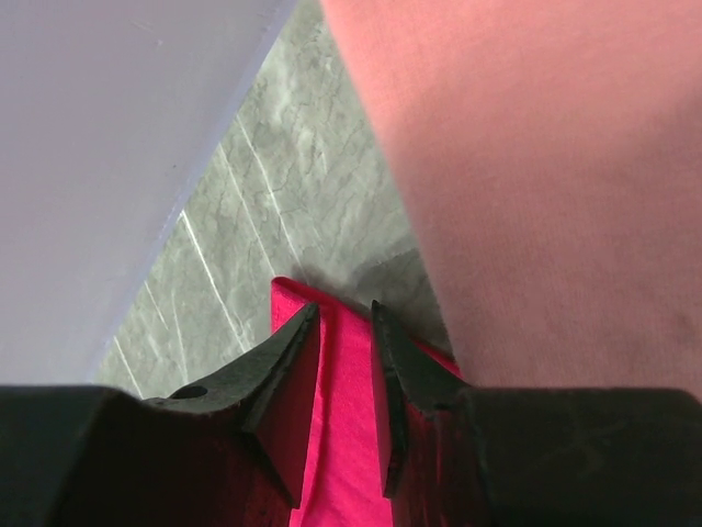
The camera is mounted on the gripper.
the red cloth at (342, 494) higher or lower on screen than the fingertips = lower
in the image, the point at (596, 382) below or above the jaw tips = below
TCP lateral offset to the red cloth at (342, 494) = left by 0.2 centimeters
